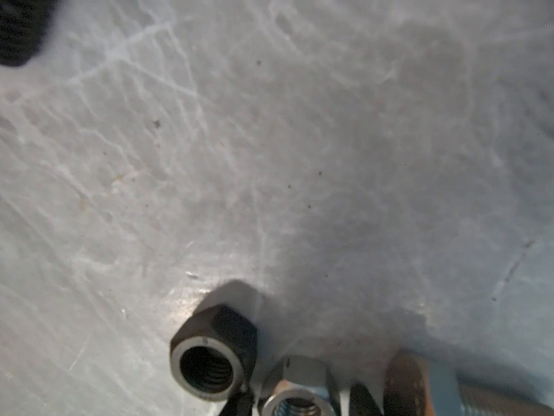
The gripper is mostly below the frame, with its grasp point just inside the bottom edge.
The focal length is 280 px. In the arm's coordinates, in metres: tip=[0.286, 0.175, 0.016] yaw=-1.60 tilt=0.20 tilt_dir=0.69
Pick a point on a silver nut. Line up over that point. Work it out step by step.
Silver nut: pixel (293, 394)
Going straight down, the gripper lands at: (296, 401)
Gap right in the image ≈ 0.000 m
Gap up in the image ≈ 0.011 m
Image right, in the arm's axes = (cos(yaw), sin(yaw)) = (cos(-1.60), sin(-1.60)) = (-0.029, -1.000)
Image up, in the arm's axes = (-sin(yaw), cos(yaw)) = (1.000, -0.029)
Move = gap right * image right + gap up * image up = 0.000 * (-0.029, -1.000) + 0.011 * (1.000, -0.029) = (0.011, 0.000) m
New position = tip + move = (0.286, 0.175) + (0.011, 0.000) = (0.297, 0.175) m
Distance to move = sqrt(0.011^2 + 0.000^2) = 0.011 m
Lined up before moving (within 0.02 m)? 0.011 < 0.02, so yes
